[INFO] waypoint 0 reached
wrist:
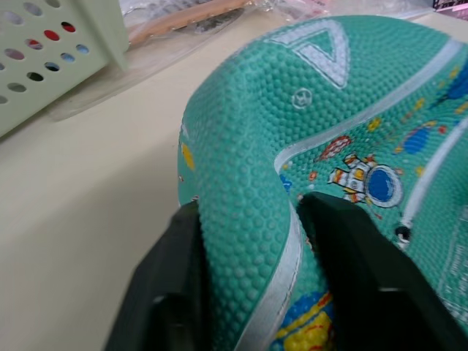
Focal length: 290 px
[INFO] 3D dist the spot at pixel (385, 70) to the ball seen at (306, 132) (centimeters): 3.3
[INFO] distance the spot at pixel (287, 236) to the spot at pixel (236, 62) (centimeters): 4.6
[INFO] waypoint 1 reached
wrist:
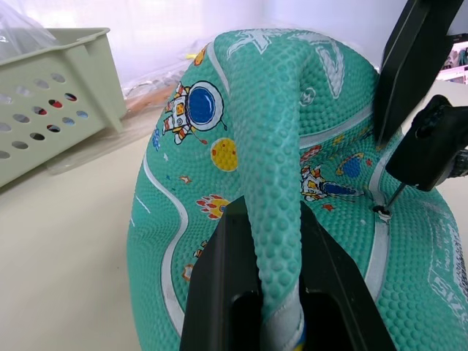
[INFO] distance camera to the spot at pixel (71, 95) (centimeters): 31.5
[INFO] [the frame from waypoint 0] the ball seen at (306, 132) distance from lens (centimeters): 8.8
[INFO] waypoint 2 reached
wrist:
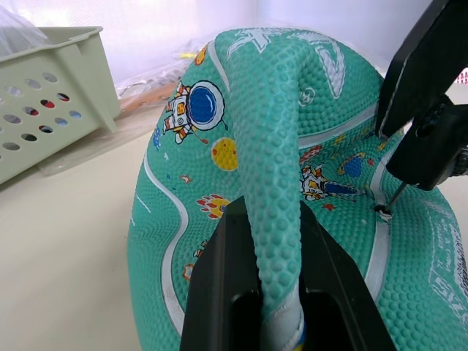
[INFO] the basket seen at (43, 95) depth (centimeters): 28.9
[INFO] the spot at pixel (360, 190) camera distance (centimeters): 10.9
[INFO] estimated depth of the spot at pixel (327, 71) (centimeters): 8.9
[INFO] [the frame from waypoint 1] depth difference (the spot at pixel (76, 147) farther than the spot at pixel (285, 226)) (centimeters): 28.6
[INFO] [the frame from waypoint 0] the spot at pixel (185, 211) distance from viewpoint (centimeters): 7.4
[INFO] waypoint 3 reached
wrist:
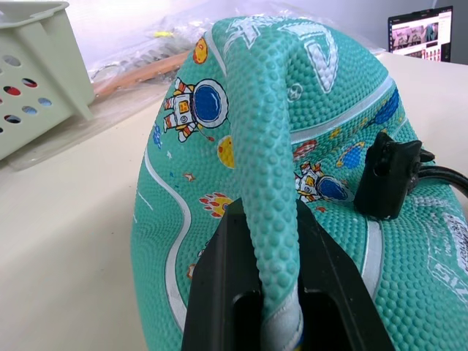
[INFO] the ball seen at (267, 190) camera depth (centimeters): 6.1
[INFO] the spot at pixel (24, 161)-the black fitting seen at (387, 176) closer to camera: black fitting seen at (387, 176)
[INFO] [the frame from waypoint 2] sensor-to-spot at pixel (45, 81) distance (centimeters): 28.7
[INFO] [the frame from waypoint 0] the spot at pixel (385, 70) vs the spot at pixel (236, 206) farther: spot at pixel (385, 70)
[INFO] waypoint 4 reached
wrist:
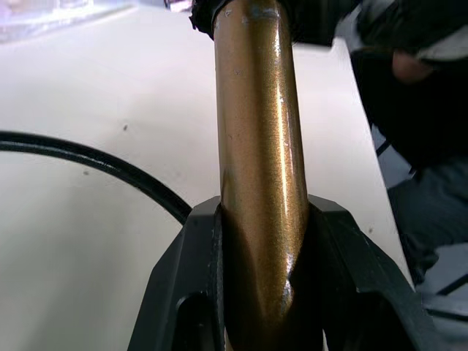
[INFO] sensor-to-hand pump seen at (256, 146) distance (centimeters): 7.6
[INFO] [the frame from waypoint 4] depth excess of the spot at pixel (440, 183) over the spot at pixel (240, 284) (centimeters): 62.3
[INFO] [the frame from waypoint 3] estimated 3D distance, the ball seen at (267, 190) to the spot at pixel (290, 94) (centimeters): 3.8
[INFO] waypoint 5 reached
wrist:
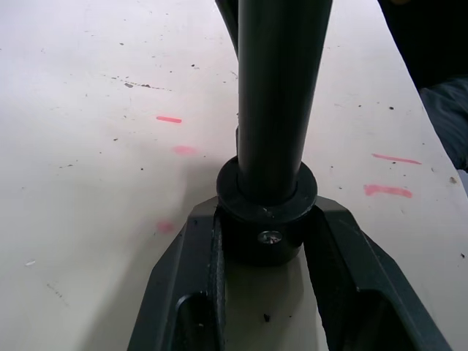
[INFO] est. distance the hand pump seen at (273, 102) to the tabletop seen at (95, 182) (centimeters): 7.7
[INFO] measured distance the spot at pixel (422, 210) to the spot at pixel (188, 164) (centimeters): 9.2
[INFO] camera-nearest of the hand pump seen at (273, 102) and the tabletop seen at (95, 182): hand pump
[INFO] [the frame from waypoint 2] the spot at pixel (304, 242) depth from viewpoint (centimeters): 6.9
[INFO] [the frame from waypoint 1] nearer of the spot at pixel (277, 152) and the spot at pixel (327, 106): spot at pixel (277, 152)
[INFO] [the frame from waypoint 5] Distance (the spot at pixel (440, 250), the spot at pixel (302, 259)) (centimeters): 5.1
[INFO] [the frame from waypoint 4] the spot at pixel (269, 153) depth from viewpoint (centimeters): 7.6
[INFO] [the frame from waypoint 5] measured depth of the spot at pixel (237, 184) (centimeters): 8.0
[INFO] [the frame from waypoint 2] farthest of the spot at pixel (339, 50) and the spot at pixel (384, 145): spot at pixel (384, 145)
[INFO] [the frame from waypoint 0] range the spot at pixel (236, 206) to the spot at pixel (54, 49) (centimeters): 27.3
